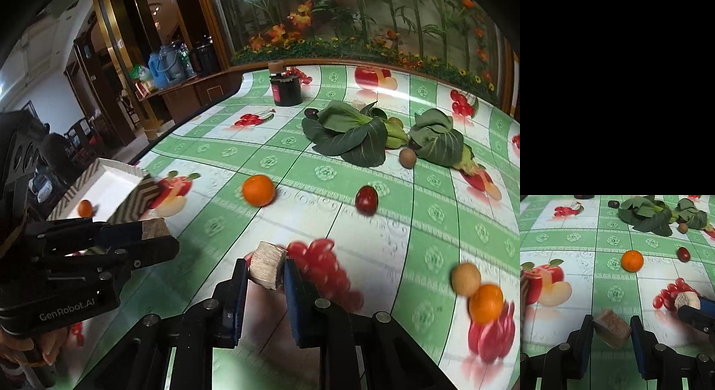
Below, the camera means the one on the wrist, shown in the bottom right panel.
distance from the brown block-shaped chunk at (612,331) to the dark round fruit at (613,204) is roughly 291 mm
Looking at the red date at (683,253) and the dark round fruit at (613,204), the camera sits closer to the red date.
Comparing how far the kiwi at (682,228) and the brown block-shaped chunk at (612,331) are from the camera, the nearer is the brown block-shaped chunk.
